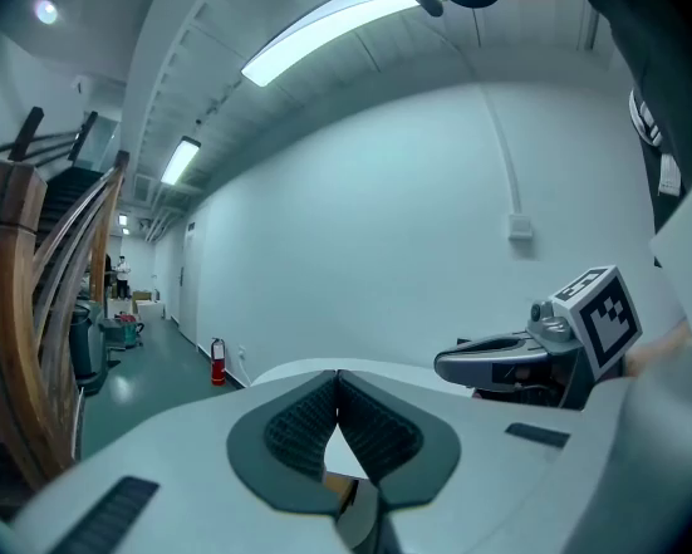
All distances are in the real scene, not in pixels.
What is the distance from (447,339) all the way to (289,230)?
44.51 inches

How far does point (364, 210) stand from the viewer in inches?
37.97

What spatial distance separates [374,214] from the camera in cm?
93.3

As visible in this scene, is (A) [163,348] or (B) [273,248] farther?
(A) [163,348]

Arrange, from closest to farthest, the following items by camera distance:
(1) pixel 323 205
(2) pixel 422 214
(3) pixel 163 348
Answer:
(2) pixel 422 214 → (1) pixel 323 205 → (3) pixel 163 348

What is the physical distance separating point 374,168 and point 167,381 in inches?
100.76

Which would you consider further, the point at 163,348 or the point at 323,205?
the point at 163,348

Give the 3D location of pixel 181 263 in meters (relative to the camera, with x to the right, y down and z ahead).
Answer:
(-2.945, -0.249, 2.738)

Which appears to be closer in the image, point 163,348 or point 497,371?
point 497,371

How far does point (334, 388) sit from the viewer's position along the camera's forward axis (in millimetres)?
99

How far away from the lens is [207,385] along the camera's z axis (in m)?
1.471

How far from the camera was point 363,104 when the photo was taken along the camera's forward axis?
1.017 meters

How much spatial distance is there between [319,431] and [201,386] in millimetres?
2182

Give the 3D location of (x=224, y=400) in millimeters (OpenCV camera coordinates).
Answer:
(-48, 49, 59)

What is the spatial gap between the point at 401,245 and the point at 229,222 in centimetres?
180.5

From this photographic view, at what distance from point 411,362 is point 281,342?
84.8 centimetres

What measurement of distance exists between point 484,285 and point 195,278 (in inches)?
121.35

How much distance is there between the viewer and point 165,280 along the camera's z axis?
363.7 cm

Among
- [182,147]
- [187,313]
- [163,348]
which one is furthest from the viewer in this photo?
[187,313]

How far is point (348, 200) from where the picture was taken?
1.022 metres

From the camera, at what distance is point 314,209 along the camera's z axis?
3.772 feet

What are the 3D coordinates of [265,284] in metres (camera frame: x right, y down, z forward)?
(-0.601, 0.057, 1.353)

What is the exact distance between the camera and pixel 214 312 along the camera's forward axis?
181.9 centimetres
